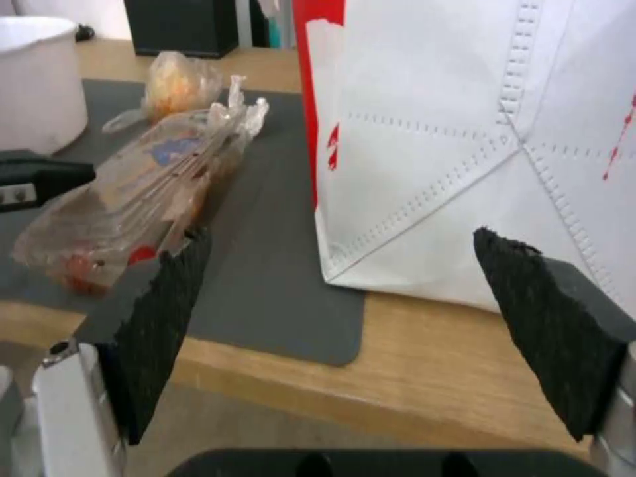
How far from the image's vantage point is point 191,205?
0.914 feet

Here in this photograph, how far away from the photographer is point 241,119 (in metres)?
0.399

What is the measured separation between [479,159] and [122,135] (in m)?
0.430

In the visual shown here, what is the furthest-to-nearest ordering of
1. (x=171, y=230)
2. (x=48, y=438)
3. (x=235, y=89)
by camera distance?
(x=235, y=89) > (x=171, y=230) > (x=48, y=438)

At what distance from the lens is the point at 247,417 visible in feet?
3.061

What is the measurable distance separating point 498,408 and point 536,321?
0.111 metres

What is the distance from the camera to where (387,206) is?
0.204 m

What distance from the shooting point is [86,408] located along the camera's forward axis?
0.210 feet

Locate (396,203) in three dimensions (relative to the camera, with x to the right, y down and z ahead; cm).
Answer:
(4.8, -1.7, 20.1)

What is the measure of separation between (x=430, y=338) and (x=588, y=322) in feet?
0.463

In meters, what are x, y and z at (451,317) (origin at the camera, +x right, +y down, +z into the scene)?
(0.092, 0.041, 0.224)

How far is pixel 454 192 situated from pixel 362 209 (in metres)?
0.057

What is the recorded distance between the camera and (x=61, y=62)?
36.9 centimetres

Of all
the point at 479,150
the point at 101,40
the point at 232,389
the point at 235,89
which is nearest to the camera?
the point at 479,150

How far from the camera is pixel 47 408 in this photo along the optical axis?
0.064m

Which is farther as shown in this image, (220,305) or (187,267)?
(220,305)

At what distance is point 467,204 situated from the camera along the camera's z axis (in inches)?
7.31

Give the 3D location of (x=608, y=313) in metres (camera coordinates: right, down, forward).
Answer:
(0.070, 0.014, 0.078)

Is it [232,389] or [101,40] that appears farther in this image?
[101,40]

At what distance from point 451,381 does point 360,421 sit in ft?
0.190

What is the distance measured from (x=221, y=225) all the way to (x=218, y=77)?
237 mm

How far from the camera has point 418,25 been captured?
16.3 cm

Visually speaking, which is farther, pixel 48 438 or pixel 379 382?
pixel 379 382
